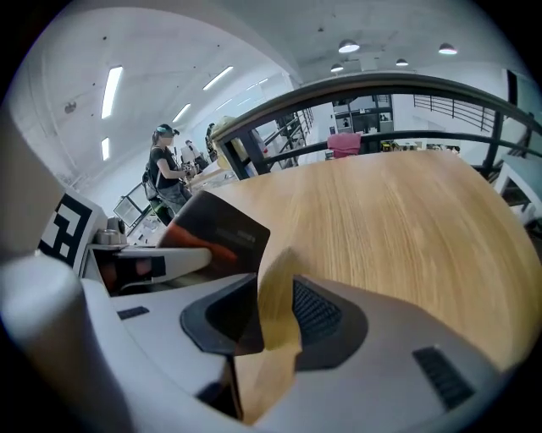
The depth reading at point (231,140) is 62.1cm.
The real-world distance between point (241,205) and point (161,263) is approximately 32.8cm.
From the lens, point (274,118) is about 44.8cm away.
